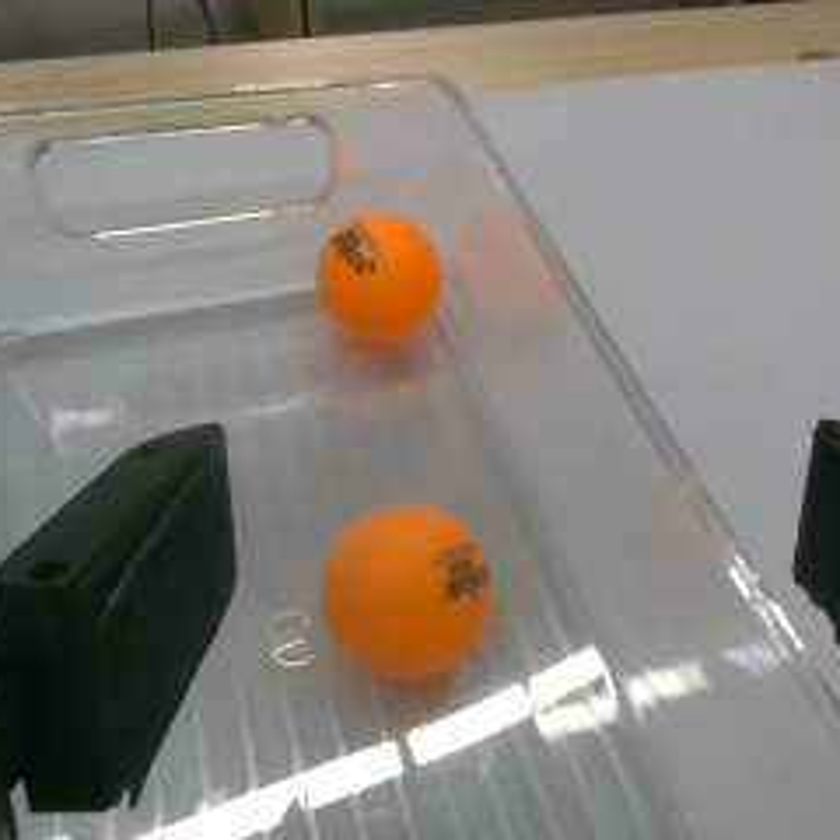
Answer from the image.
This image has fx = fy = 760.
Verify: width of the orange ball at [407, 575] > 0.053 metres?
No.
